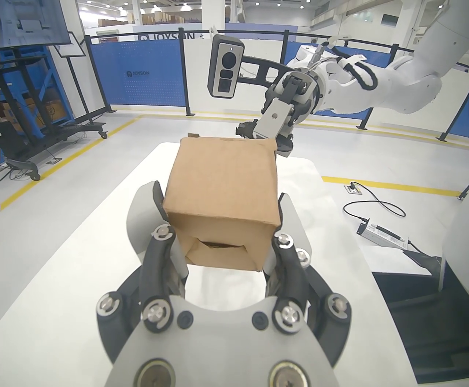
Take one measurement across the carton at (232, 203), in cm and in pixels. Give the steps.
Real span ~ 6.5 cm
Edges: (164, 201), (277, 205)
Span in the image = sqrt((277 - 164)**2 + (205 - 201)**2) = 113 px
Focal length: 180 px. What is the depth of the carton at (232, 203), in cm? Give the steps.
Depth = focal length * real span / span in the image = 180 * 6.5 / 113 = 10.4 cm
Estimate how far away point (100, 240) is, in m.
0.338
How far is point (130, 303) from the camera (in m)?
0.072
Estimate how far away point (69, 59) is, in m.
2.045
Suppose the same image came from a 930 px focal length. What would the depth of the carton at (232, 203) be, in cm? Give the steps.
Depth = focal length * real span / span in the image = 930 * 6.5 / 113 = 53.5 cm
